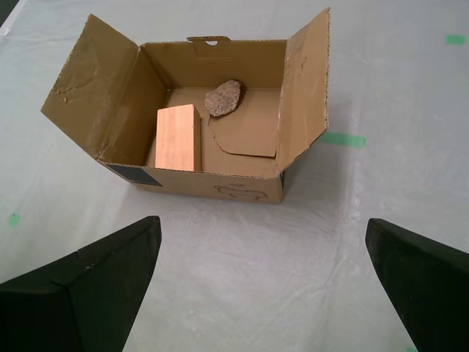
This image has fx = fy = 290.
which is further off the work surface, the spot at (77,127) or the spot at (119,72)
It's the spot at (77,127).
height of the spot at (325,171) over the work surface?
It's 0.0 centimetres up.
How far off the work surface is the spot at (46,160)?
Its height is 0.0 centimetres.
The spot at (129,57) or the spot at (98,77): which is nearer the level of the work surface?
The spot at (129,57) is lower.
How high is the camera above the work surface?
It's 38.1 centimetres up.
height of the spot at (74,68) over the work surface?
It's 16.0 centimetres up.
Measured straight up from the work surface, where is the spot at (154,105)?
It's 2.4 centimetres up.
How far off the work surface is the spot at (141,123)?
Its height is 3.8 centimetres.
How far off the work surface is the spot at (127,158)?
It's 4.5 centimetres up.
